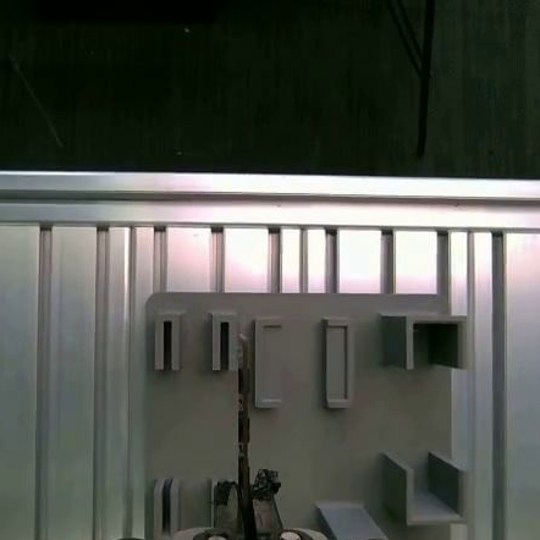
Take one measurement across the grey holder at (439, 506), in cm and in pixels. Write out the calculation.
True size ≈ 4.9 cm
Opposite edges: (383, 490), (463, 487)
Apparent size = √((463 - 383)² + (490 - 487)²) = 80 px
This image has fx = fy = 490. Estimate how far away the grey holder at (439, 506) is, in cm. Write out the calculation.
Depth = focal length × true size / apparent size = 490 × 4.9 / 80 = 30.0 cm
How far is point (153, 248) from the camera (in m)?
0.335
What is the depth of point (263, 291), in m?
0.334
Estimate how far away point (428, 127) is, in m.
1.158
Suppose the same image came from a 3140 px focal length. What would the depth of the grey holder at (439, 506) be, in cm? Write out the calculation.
Depth = focal length × true size / apparent size = 3140 × 4.9 / 80 = 192.3 cm
